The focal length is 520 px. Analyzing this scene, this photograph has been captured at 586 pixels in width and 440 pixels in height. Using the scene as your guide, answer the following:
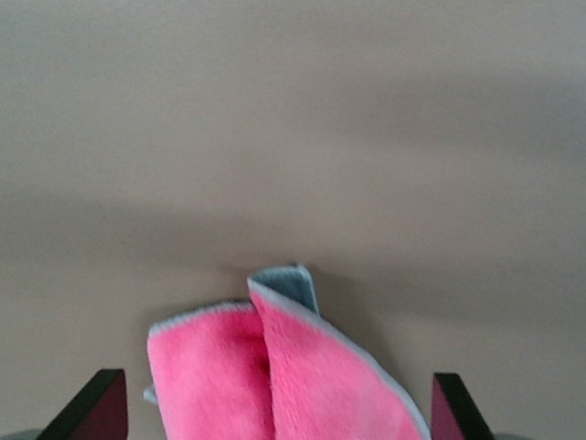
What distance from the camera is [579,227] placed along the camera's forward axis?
0.842 feet

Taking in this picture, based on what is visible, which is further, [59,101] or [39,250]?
[39,250]

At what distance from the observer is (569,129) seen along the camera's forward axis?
239mm

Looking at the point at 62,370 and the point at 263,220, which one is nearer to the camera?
the point at 263,220

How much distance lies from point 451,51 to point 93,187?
18.5cm

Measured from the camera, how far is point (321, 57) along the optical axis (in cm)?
23.4

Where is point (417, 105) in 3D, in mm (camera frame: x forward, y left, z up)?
(239, -59, 54)

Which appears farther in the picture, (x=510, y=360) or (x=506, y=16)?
(x=510, y=360)

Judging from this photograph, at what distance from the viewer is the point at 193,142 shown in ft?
0.83

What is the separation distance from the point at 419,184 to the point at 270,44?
0.321 ft

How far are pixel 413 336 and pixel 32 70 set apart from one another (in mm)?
234

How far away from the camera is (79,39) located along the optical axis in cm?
23.7

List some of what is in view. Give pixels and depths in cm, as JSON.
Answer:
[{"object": "towel", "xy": [275, 408], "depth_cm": 24.0}]

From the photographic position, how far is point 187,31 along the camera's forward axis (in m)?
0.23

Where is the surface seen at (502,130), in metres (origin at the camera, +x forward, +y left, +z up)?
(0.241, -0.100, 0.043)

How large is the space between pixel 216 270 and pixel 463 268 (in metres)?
0.13

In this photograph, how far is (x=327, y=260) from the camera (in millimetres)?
272

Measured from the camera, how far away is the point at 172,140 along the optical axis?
0.828 feet
